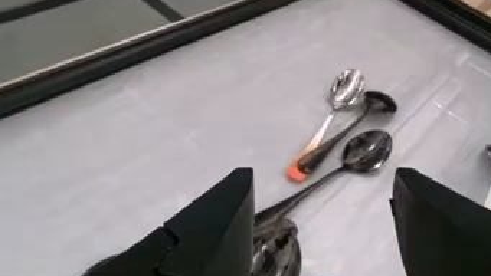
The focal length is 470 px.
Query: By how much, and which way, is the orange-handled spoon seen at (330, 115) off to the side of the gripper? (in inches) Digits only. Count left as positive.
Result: -1.6
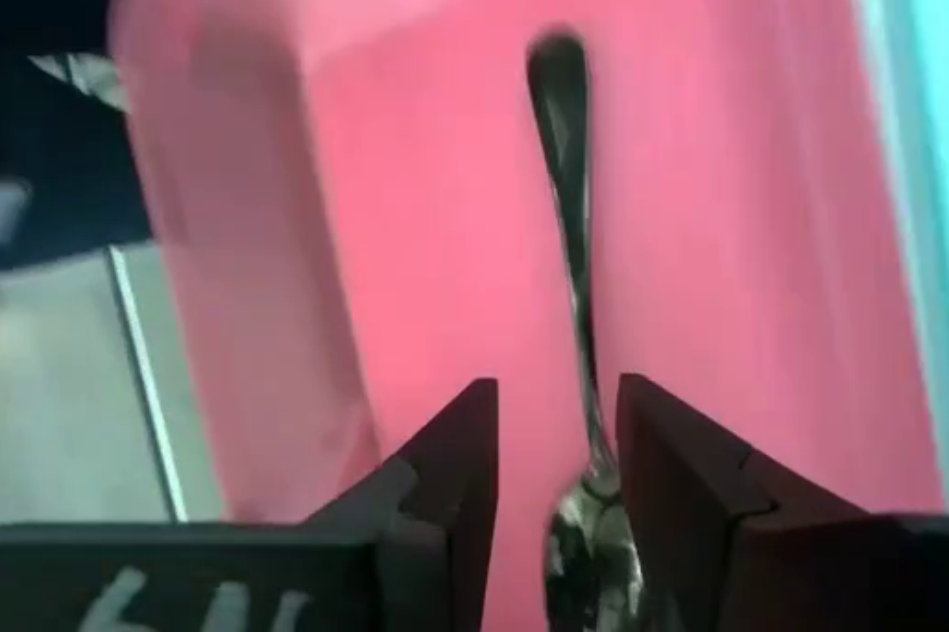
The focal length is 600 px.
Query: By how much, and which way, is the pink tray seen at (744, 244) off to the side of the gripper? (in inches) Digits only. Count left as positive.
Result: -2.3
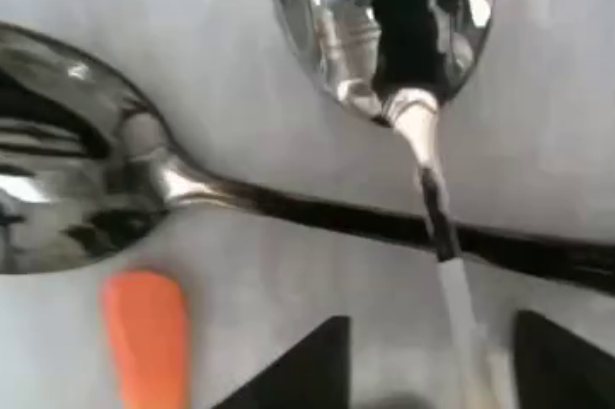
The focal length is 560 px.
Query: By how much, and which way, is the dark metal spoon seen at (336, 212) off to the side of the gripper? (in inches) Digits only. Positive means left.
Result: +0.7
